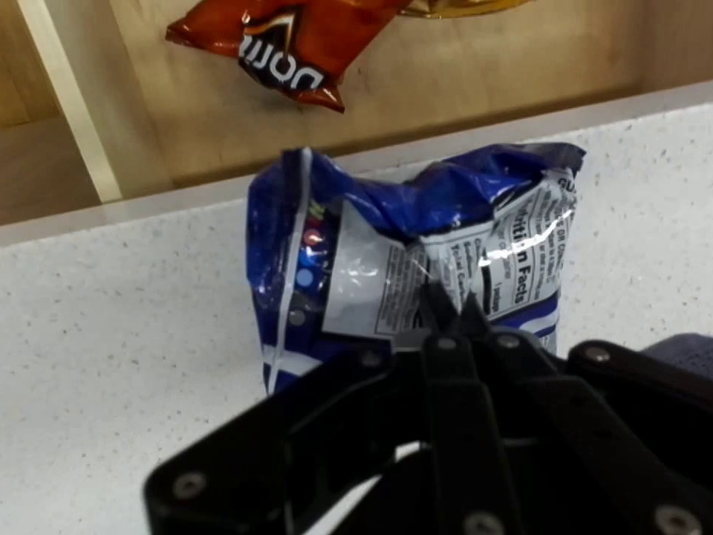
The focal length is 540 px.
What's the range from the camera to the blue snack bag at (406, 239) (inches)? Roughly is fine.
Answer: Looks like 6in.
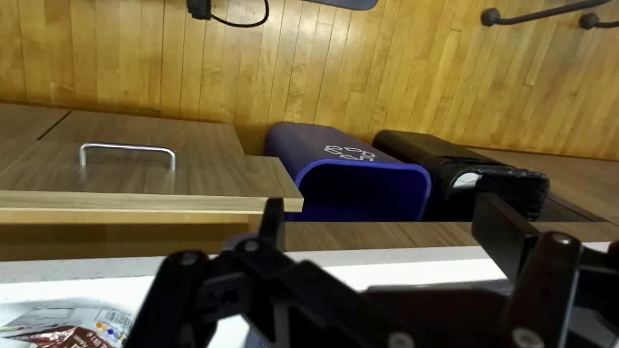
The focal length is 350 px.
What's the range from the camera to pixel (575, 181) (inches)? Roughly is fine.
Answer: Looks like 50in.
